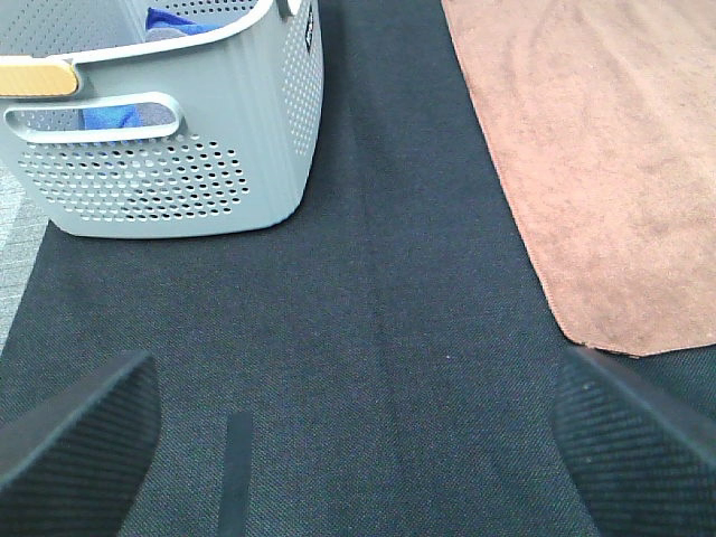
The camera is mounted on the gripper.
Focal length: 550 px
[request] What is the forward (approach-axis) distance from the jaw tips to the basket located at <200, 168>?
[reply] 307 millimetres in the pointing direction.
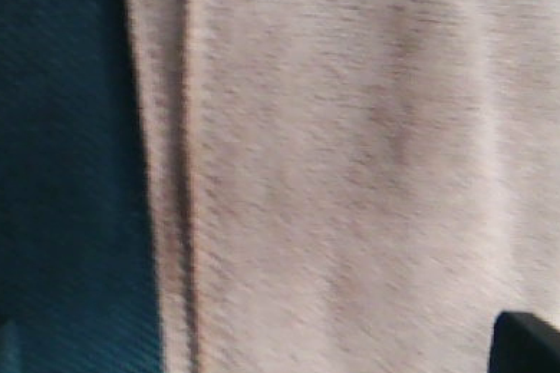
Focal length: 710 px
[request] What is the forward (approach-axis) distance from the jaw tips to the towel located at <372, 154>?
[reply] 46 millimetres in the pointing direction.
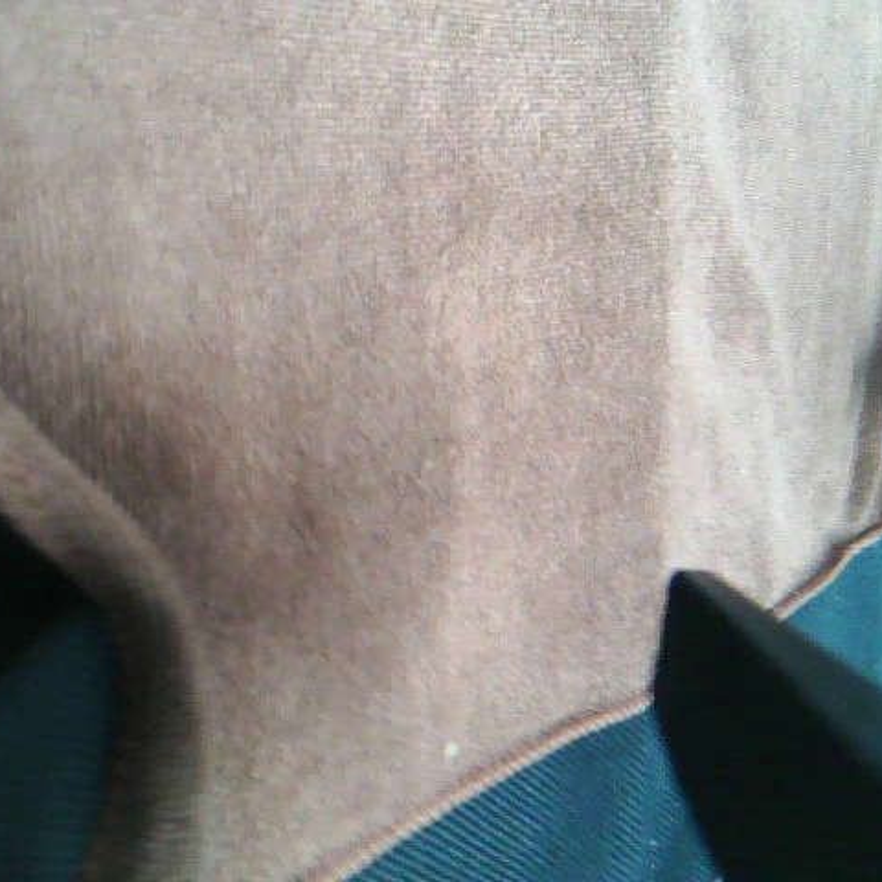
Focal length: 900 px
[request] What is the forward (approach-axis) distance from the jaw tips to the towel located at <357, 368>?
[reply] 23 millimetres in the pointing direction.
